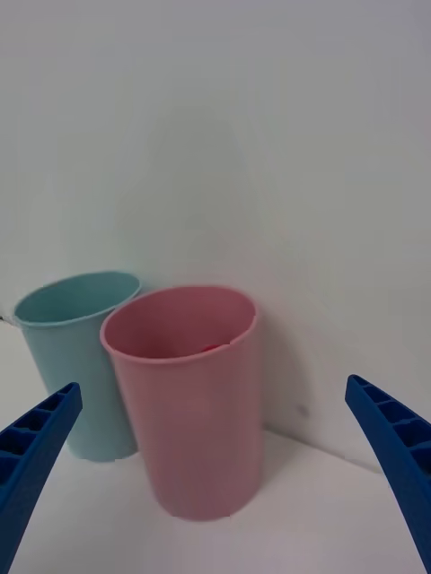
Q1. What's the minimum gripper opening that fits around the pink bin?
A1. 14.5 cm

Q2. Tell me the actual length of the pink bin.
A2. 26.8 cm

